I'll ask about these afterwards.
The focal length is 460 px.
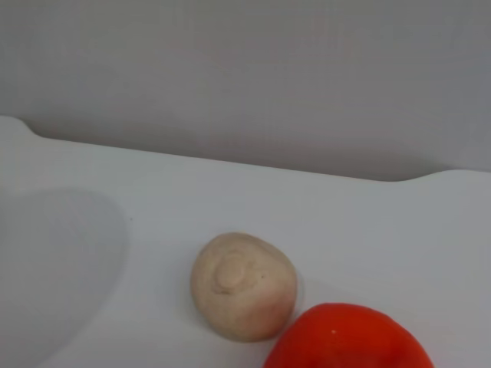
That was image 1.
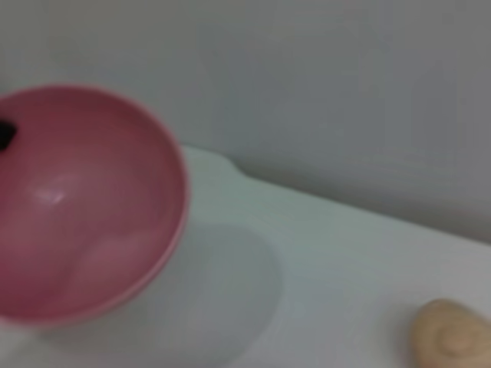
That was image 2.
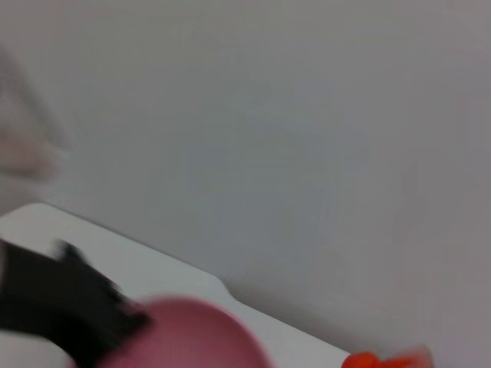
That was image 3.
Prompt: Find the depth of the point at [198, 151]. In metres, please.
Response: 0.533 m

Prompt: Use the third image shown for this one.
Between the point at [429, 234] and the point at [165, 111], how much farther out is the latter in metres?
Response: 0.106 m

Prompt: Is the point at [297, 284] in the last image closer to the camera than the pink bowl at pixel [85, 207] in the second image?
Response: no

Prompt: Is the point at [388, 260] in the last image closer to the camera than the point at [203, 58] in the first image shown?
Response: no

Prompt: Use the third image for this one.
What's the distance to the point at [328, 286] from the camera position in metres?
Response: 0.516 m

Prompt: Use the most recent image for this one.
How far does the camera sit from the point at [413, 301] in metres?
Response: 0.462 m

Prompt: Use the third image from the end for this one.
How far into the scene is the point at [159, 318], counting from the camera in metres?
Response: 0.277 m

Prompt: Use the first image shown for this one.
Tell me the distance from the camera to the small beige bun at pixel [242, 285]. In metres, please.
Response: 0.247 m

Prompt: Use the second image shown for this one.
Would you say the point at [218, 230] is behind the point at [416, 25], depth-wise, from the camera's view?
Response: yes

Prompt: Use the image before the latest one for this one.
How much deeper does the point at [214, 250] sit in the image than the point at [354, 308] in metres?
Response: 0.061 m

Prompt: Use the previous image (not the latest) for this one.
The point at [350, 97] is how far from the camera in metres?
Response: 0.385 m

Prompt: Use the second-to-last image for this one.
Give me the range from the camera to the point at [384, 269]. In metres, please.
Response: 0.370 m

